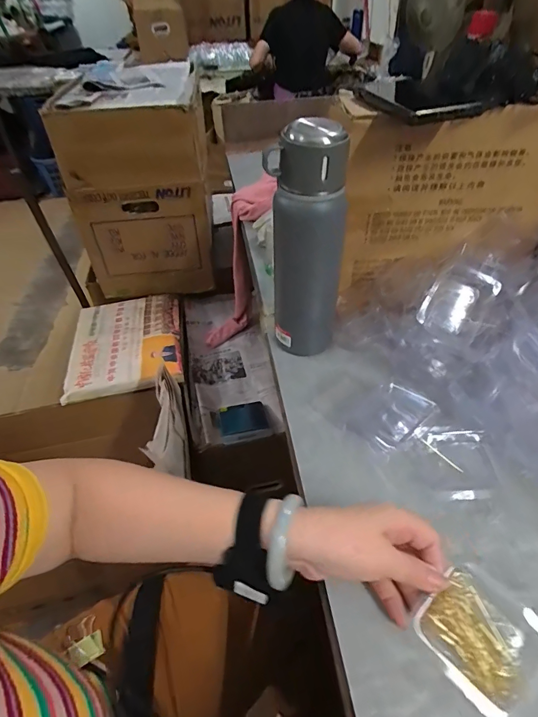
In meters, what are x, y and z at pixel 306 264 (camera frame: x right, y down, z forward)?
(0.045, -0.113, 0.474)

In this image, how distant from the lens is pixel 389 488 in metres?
0.41

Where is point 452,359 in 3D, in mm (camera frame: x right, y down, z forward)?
(224, 1, 479)

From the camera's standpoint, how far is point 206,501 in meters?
0.31

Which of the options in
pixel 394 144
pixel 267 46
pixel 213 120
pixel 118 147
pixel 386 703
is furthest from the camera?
pixel 213 120

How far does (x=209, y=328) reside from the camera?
1.15 metres

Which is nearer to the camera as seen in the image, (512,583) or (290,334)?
(512,583)

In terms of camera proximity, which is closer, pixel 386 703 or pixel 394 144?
pixel 386 703

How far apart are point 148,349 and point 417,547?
2.713ft

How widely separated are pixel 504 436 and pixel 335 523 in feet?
0.80

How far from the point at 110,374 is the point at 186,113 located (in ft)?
2.02

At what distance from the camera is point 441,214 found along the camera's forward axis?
0.51 metres

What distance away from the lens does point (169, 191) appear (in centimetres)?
97.6

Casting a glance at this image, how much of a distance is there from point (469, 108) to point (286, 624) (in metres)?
0.63

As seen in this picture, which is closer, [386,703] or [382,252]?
[386,703]

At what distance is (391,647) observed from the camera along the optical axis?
310mm

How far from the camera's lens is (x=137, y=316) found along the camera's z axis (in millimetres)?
1088

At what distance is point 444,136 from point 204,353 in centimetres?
77.8

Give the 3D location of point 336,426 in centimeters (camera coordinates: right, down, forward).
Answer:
(8.0, 8.0, 46.4)

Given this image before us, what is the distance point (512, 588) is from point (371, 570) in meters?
0.15

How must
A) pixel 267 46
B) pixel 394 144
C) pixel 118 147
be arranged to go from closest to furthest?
1. pixel 394 144
2. pixel 118 147
3. pixel 267 46

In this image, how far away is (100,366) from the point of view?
3.131 feet

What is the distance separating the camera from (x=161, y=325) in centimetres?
105.6
